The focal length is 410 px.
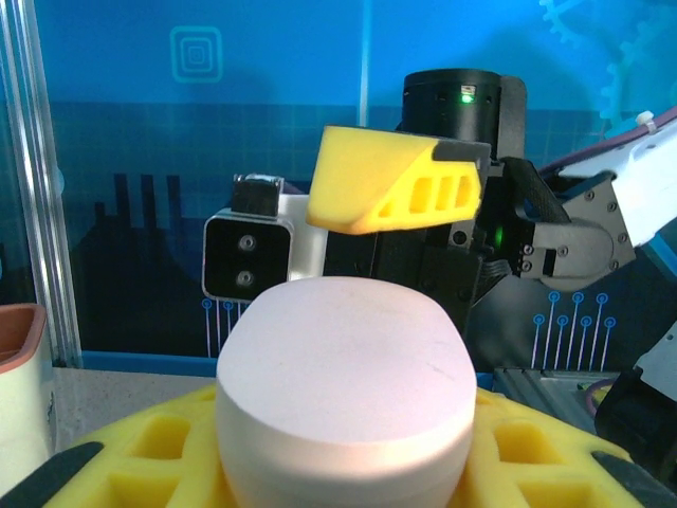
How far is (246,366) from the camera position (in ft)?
0.200

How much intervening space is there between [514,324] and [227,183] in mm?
503

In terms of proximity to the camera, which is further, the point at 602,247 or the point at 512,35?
the point at 512,35

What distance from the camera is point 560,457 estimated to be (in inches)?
2.43

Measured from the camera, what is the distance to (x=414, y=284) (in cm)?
17.8

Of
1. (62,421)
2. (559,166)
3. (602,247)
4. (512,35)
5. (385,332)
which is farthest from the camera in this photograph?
(512,35)

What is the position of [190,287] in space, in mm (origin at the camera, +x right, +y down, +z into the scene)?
(-244, 56, 681)

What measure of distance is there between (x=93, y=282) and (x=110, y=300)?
1.60 inches

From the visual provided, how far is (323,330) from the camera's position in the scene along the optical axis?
0.070 metres

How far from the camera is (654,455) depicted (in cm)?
30.9

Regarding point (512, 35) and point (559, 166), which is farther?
point (512, 35)

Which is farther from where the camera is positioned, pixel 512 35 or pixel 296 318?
pixel 512 35

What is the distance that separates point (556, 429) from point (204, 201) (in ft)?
2.092

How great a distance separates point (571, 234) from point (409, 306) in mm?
188

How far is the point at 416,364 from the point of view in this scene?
0.207 ft

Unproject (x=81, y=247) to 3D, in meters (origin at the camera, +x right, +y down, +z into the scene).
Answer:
(-0.425, -0.010, 0.676)

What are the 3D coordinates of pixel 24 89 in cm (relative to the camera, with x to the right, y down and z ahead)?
(-45.9, -24.0, 59.7)

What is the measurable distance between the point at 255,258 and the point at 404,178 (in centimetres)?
11.2

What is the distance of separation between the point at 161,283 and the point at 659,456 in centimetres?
66.3

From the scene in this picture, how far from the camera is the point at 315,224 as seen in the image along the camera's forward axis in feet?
0.348

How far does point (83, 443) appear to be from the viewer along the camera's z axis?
0.061 meters

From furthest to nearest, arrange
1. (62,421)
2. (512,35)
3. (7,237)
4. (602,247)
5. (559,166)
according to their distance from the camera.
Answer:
(7,237), (512,35), (62,421), (559,166), (602,247)

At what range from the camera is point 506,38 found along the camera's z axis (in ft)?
1.855
